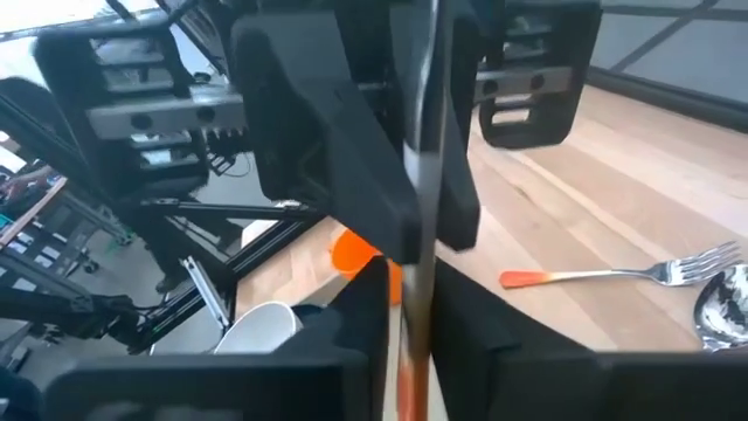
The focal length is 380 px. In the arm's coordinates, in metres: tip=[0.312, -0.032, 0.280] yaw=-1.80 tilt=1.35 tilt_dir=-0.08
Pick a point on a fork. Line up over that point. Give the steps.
Fork: at (608, 275)
Where the gripper would land: (410, 274)
Error right in the image: about 0.075 m
Error up in the image: about 0.183 m
Image right, in the arm's axes = (cos(yaw), sin(yaw)) = (cos(-1.80), sin(-1.80)) = (-0.227, -0.974)
Image up, in the arm's axes = (-sin(yaw), cos(yaw)) = (0.974, -0.227)
Move = error right * image right + error up * image up = 0.075 * (-0.227, -0.974) + 0.183 * (0.974, -0.227) = (0.161, -0.115) m
New position = tip + move = (0.312, -0.032) + (0.161, -0.115) = (0.473, -0.147) m
Distance to move = sqrt(0.161^2 + (-0.115)^2) = 0.198 m
Lined up to begin with (within 0.02 m)? 0.198 >= 0.02, so no
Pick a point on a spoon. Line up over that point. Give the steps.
Spoon: at (724, 305)
Where the gripper would land: (410, 274)
Error right in the image: about 0.128 m
Error up in the image: about 0.110 m (measured parallel to the ground, though from here the point appears below the landing spot)
Image right, in the arm's axes = (cos(yaw), sin(yaw)) = (cos(-1.80), sin(-1.80)) = (-0.227, -0.974)
Image up, in the arm's axes = (-sin(yaw), cos(yaw)) = (0.974, -0.227)
Move = error right * image right + error up * image up = 0.128 * (-0.227, -0.974) + 0.110 * (0.974, -0.227) = (0.078, -0.150) m
New position = tip + move = (0.312, -0.032) + (0.078, -0.150) = (0.390, -0.182) m
Distance to move = sqrt(0.078^2 + (-0.150)^2) = 0.169 m
Lined up to begin with (within 0.02 m)? 0.169 >= 0.02, so no
